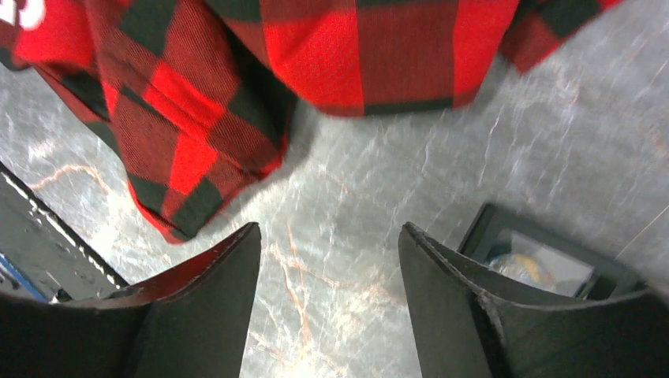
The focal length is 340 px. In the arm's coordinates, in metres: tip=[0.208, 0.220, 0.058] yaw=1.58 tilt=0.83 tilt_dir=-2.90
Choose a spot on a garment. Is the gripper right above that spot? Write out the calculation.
Garment: at (180, 74)
Going straight down, the gripper lands at: (351, 211)
Error right in the picture ≈ -0.065 m
Error up in the picture ≈ 0.068 m
Picture right, in the arm's axes = (cos(yaw), sin(yaw)) = (cos(1.58), sin(1.58)) = (-0.009, 1.000)
Picture up, in the arm's axes = (-sin(yaw), cos(yaw)) = (-1.000, -0.009)
Move = error right · picture right + error up · picture up = -0.065 · (-0.009, 1.000) + 0.068 · (-1.000, -0.009) = (-0.067, -0.066) m
New position = tip + move = (0.208, 0.220) + (-0.067, -0.066) = (0.141, 0.154) m
Length of the move = √((-0.067)² + (-0.066)²) = 0.094 m
Lined up (within 0.02 m)? 0.094 ≥ 0.02, so no
